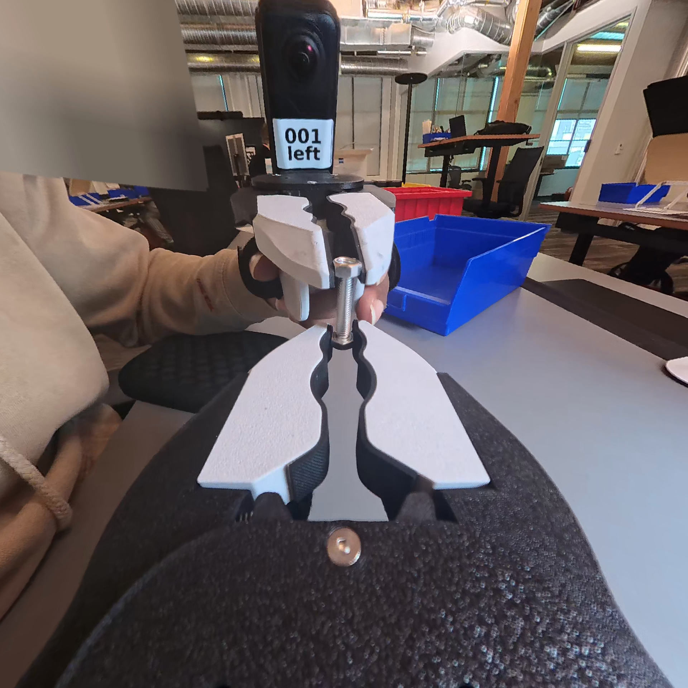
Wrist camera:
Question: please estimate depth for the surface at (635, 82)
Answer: Approx. 3.493m

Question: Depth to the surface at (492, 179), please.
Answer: Approx. 2.981m

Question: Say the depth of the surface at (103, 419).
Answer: Approx. 0.274m

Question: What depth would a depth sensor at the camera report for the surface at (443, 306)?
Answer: Approx. 0.339m

